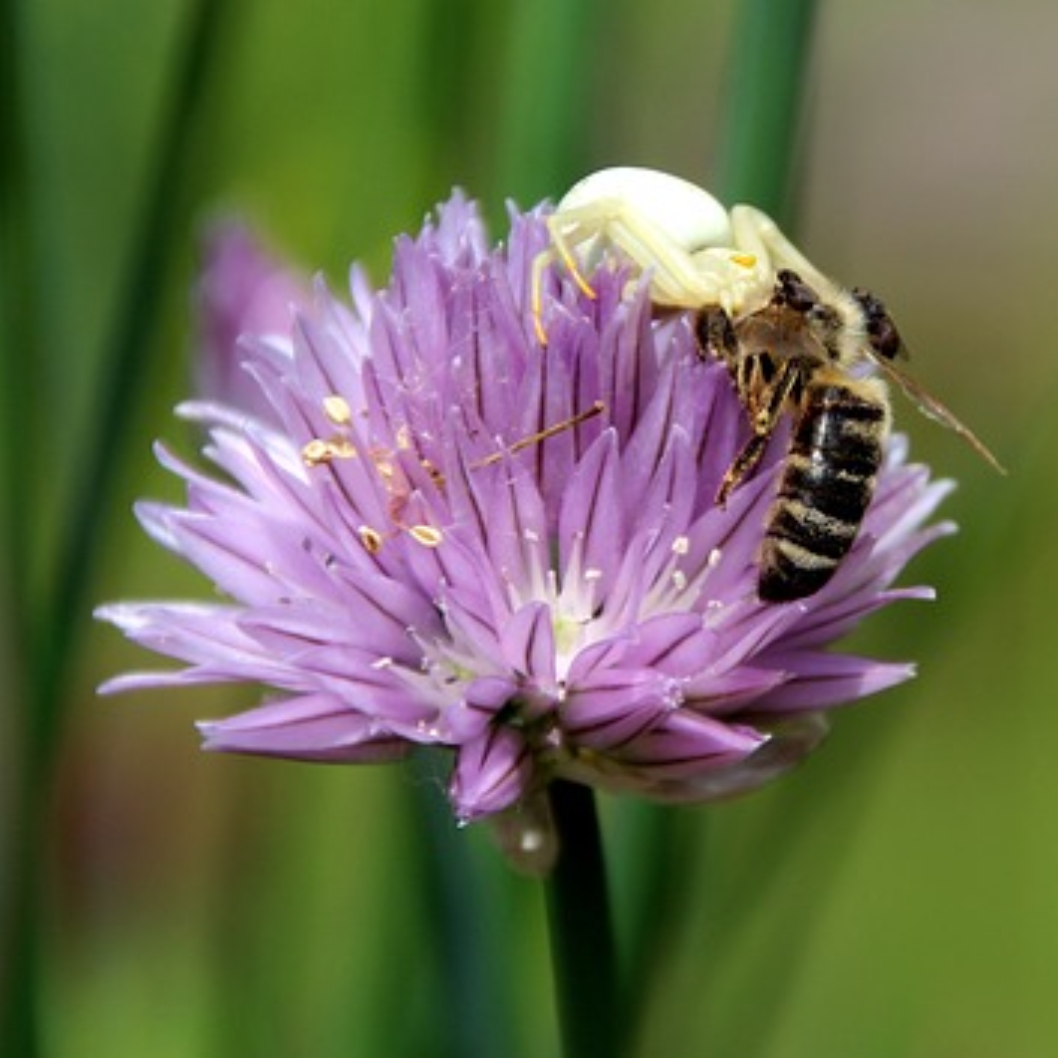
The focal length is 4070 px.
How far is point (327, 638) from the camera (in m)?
0.125
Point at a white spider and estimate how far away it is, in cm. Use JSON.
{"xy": [664, 243], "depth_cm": 12.9}
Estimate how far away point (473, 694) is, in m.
0.123
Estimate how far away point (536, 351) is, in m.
0.125
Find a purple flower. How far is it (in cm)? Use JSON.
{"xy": [506, 542], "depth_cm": 12.7}
